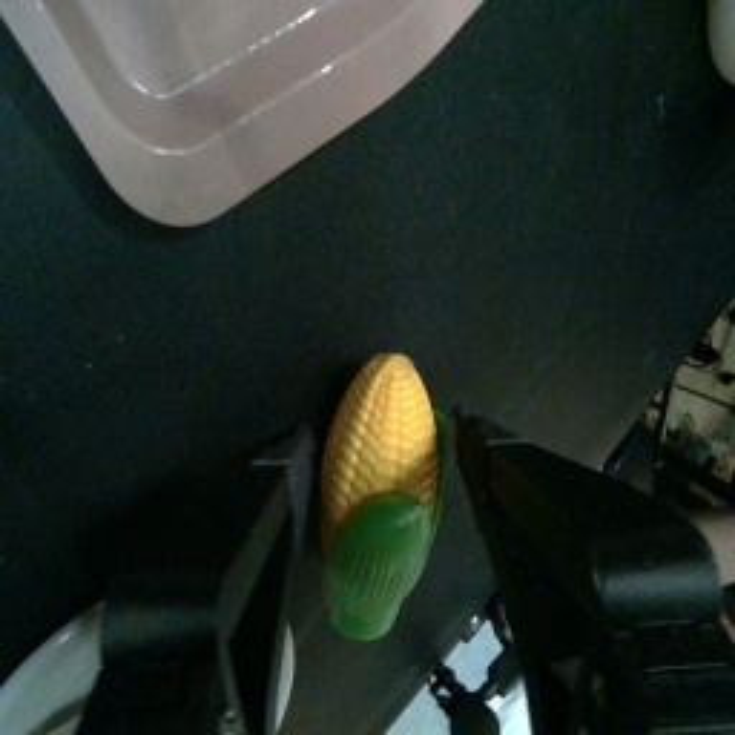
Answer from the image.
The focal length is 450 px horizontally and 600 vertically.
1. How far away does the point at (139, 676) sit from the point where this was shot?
2.8 inches
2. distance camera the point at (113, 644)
2.8 inches
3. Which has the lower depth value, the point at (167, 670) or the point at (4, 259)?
the point at (167, 670)
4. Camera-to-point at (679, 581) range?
2.8 inches
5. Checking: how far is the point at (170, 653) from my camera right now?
2.8 inches
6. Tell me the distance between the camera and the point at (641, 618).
2.8 inches
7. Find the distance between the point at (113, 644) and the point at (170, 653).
0.4 inches
